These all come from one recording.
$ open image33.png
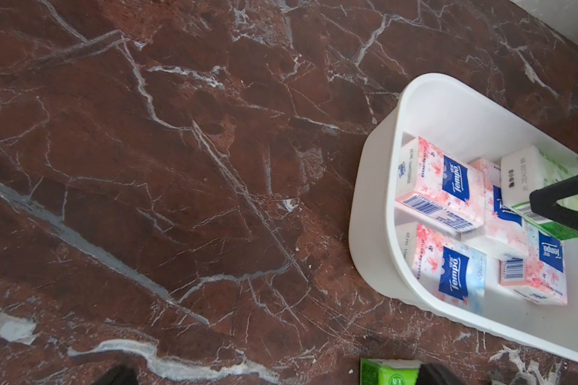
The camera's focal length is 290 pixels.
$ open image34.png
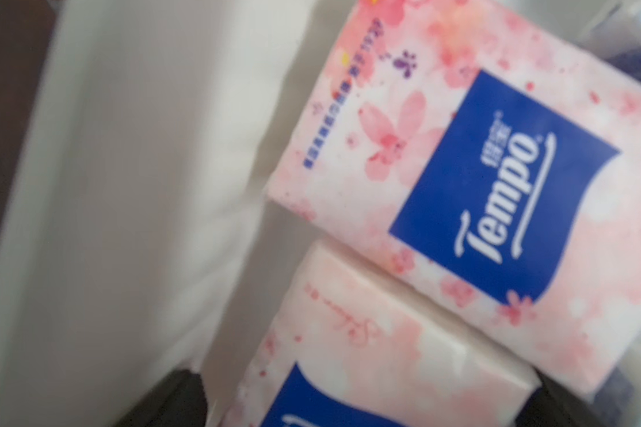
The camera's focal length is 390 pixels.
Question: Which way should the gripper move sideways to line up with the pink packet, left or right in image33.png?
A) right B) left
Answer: A) right

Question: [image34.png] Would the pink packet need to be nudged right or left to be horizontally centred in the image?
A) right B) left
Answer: B) left

